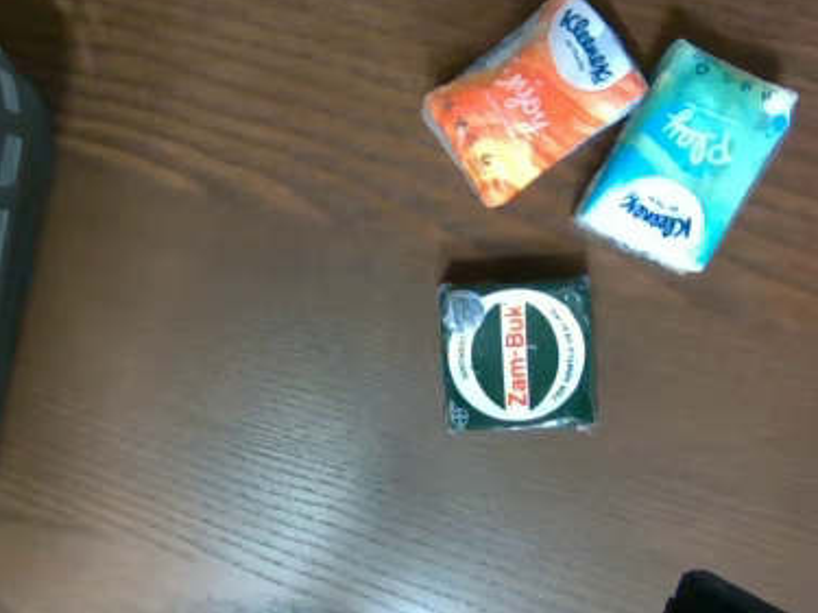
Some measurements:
Measured across, the orange Kleenex pack near 557,81 comes to 4.9 centimeters.
A grasp on the green Zam-Buk box near 518,328 requires a jaw opening of about 6.0 centimeters.
The true length of the orange Kleenex pack near 557,81, not its pixel size, is 7.4 centimeters.
From the image, the width of the teal tissue pack near 701,136 is estimated at 5.1 centimeters.
The camera sees the green Zam-Buk box near 518,328 at a depth of 29.3 centimeters.
The distance between the lens and the orange Kleenex pack near 557,81 is 26.8 centimeters.
